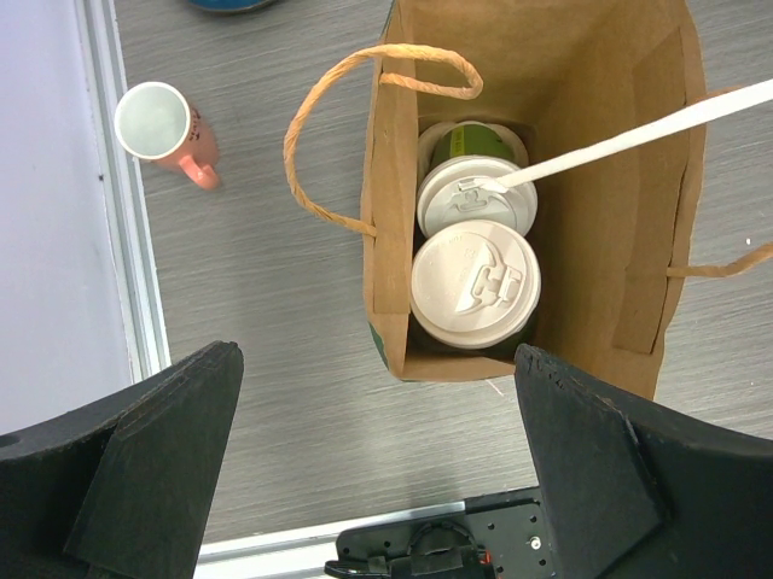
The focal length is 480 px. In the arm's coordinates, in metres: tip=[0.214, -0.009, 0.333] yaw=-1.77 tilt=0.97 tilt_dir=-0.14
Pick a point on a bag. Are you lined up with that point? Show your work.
Bag: pixel (575, 71)
Going straight down, the gripper lands at: (390, 345)
Gap right in the image ≈ 0.117 m
Gap up in the image ≈ 0.179 m
Image right, in the arm's axes = (cos(yaw), sin(yaw)) = (cos(-1.77), sin(-1.77)) = (-0.198, -0.980)
Image up, in the arm's axes = (-sin(yaw), cos(yaw)) = (0.980, -0.198)
Move = gap right × image right + gap up × image up = 0.117 × (-0.198, -0.980) + 0.179 × (0.980, -0.198) = (0.152, -0.150) m
Goal = tip + move = (0.214, -0.009) + (0.152, -0.150) = (0.366, -0.159) m
Distance to move = √(0.152² + (-0.150)²) = 0.214 m
Lined up (within 0.02 m)? 0.214 ≥ 0.02, so no
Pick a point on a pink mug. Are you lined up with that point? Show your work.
Pink mug: pixel (160, 127)
Going straight down, the gripper lands at: (390, 345)
Gap right in the image ≈ -0.226 m
Gap up in the image ≈ 0.195 m
Image right, in the arm's axes = (cos(yaw), sin(yaw)) = (cos(-1.77), sin(-1.77)) = (-0.198, -0.980)
Image up, in the arm's axes = (-sin(yaw), cos(yaw)) = (0.980, -0.198)
Move = gap right × image right + gap up × image up = -0.226 × (-0.198, -0.980) + 0.195 × (0.980, -0.198) = (0.236, 0.183) m
Goal = tip + move = (0.214, -0.009) + (0.236, 0.183) = (0.450, 0.174) m
Distance to move = √(0.236² + 0.183²) = 0.299 m
Lined up (within 0.02 m)? 0.299 ≥ 0.02, so no
